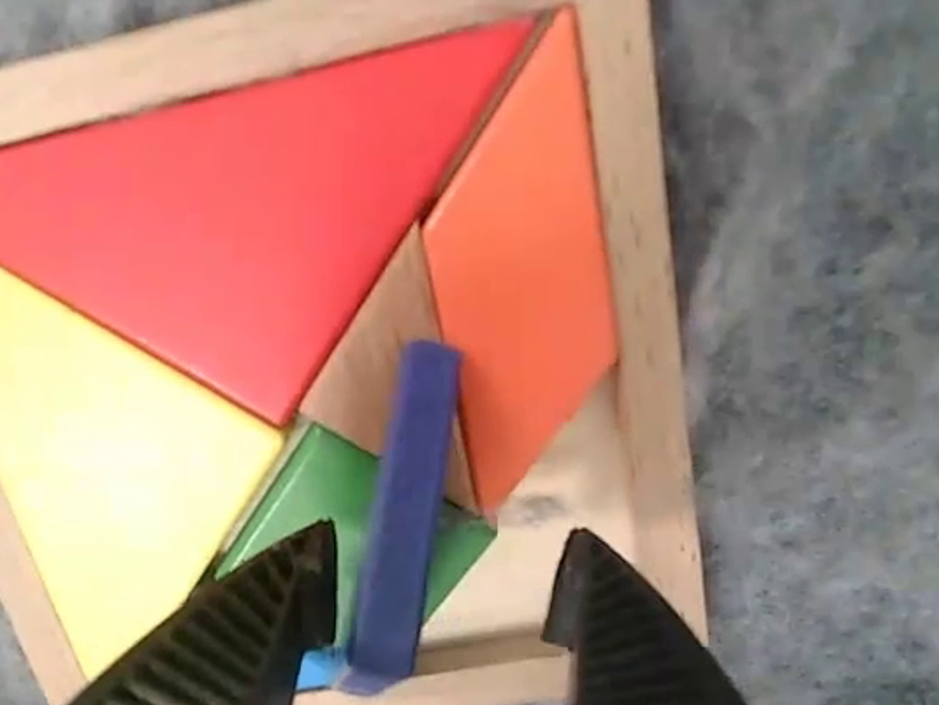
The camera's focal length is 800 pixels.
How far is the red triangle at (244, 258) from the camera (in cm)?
11.5
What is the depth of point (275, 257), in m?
0.12
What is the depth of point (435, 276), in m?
0.12
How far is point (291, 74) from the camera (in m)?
0.11
